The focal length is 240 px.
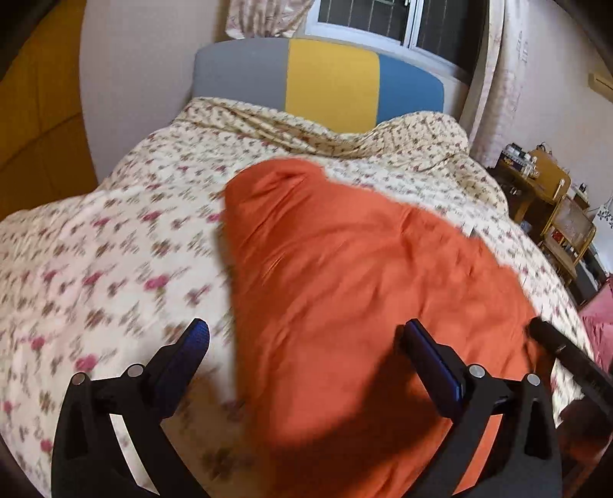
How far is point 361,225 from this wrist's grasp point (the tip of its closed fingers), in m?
0.068

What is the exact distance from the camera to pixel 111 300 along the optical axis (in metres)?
0.184

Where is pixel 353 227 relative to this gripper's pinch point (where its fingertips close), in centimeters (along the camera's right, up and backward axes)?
(2.9, 5.3, -1.4)

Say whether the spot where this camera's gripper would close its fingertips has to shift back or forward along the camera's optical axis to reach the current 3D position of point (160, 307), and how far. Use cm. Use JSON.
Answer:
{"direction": "forward", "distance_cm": 6.5}

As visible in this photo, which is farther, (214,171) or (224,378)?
(214,171)

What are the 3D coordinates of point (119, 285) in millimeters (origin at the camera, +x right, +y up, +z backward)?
(-204, -31, -199)

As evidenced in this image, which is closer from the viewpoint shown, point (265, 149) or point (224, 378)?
point (224, 378)

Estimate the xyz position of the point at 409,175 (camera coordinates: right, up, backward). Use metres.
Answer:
(0.312, 0.246, -0.639)

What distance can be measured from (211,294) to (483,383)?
0.223 meters

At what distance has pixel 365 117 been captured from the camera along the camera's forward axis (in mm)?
816

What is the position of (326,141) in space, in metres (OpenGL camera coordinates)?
(0.075, 0.417, -0.785)

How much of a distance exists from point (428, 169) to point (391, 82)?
41.3 centimetres

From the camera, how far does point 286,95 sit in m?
0.739

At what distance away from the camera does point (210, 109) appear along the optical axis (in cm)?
70.3

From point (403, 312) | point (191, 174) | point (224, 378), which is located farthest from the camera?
point (191, 174)

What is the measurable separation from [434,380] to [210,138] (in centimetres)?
88.1

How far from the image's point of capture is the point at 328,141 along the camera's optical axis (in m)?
0.781

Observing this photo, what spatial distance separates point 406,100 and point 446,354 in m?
1.084

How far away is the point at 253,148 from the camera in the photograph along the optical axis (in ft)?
2.591

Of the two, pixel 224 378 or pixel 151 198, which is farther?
pixel 151 198

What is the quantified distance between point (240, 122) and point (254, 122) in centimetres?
5.2

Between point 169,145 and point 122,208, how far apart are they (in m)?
0.342

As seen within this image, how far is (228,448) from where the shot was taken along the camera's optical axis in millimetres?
122

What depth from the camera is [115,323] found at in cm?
16.9

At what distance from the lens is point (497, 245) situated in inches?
14.02

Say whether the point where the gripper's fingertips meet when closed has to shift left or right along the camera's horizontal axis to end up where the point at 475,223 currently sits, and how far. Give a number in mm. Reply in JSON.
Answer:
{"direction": "right", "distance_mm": 343}

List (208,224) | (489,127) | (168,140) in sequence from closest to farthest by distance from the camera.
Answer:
1. (208,224)
2. (168,140)
3. (489,127)
